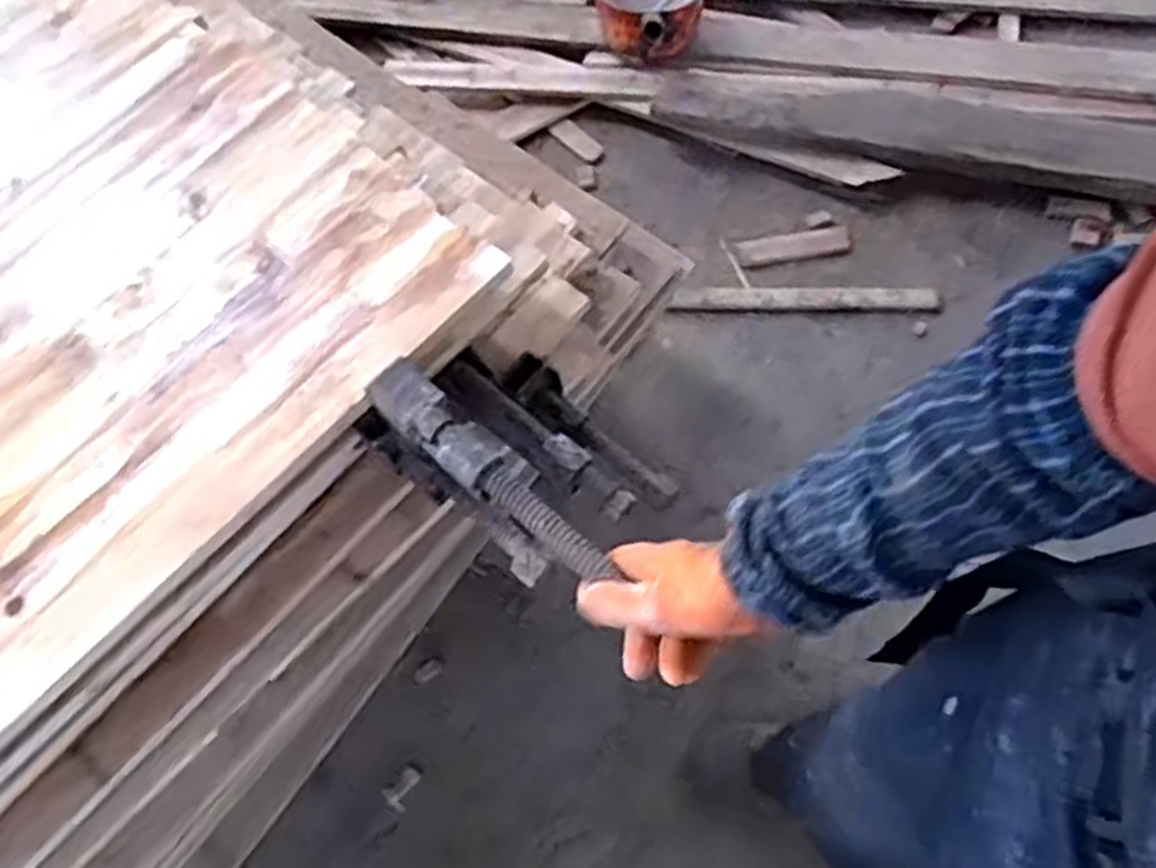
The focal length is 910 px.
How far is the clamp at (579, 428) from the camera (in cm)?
87.0
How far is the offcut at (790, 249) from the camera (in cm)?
169.1
